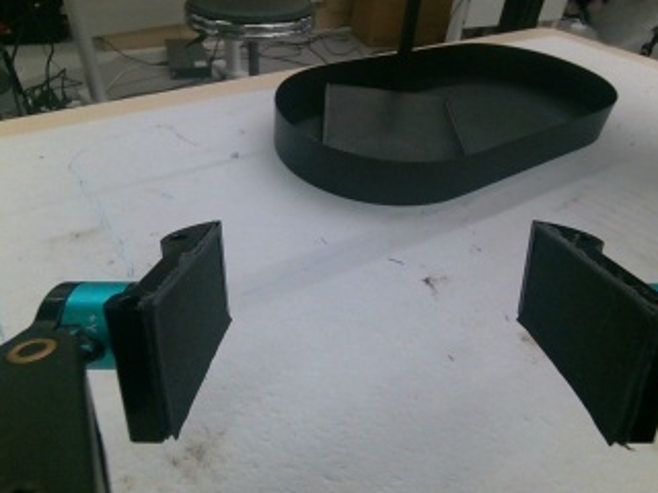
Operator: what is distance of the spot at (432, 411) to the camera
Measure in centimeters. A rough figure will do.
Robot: 17 cm.
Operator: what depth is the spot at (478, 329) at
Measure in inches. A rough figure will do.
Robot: 8 in.
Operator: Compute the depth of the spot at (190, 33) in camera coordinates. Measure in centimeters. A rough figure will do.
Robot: 216 cm.
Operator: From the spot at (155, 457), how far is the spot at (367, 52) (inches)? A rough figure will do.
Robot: 102 in.
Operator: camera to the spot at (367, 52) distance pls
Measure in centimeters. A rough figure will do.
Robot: 245 cm.
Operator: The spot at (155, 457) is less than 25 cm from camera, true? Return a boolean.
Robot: True
